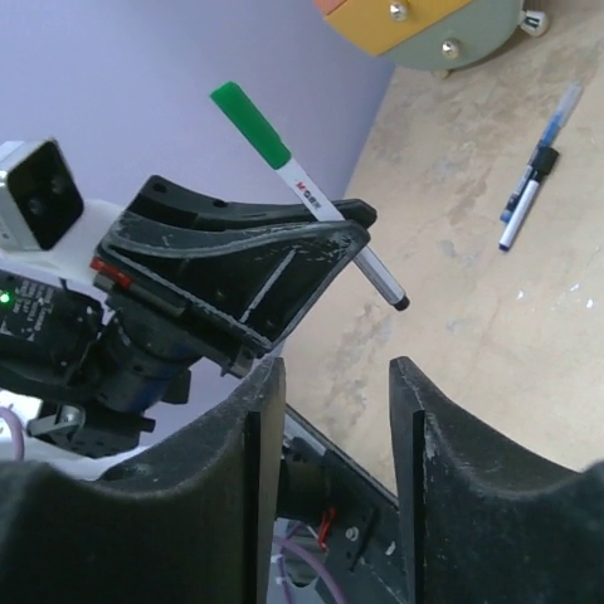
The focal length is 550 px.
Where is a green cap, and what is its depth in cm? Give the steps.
Location: (230, 97)
Endpoints: (220, 87), (286, 163)
Size in the image = sqrt((286 - 220)^2 + (163 - 87)^2) = 101 px
Physical size ≈ 4.0 cm
Distance = focal length * physical size / size in the image = 550 * 4.0 / 101 = 21.8 cm
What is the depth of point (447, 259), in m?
0.594
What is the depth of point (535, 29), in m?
0.577
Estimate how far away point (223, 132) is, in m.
0.776
